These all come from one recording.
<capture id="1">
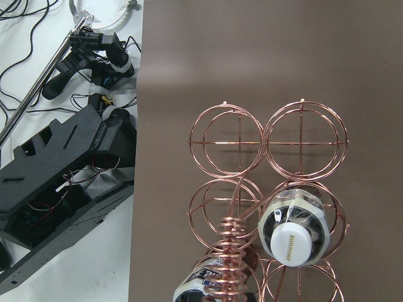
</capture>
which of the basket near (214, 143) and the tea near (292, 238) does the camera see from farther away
The basket
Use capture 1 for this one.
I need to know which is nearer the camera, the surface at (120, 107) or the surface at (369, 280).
The surface at (369, 280)
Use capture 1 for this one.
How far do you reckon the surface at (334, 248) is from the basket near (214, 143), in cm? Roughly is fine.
Around 24 cm
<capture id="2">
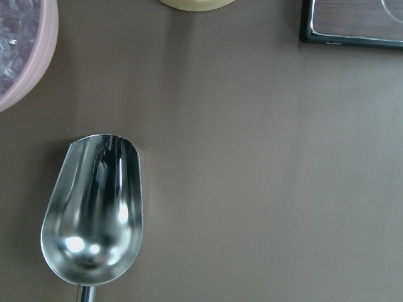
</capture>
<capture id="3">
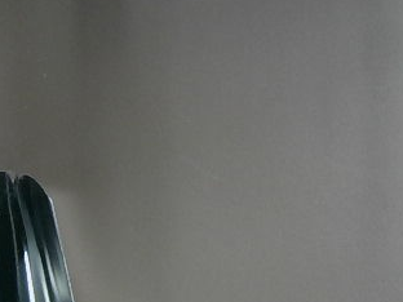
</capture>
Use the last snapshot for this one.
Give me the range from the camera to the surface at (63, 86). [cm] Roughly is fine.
Around 32 cm
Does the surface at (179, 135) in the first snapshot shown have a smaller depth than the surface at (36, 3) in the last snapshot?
No
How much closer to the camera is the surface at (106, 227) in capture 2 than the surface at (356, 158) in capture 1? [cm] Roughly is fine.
13 cm
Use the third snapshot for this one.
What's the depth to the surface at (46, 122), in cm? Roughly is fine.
Around 32 cm
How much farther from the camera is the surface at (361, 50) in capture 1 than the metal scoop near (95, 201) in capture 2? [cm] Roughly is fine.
13 cm
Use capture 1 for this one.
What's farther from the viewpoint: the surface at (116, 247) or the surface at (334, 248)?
The surface at (116, 247)
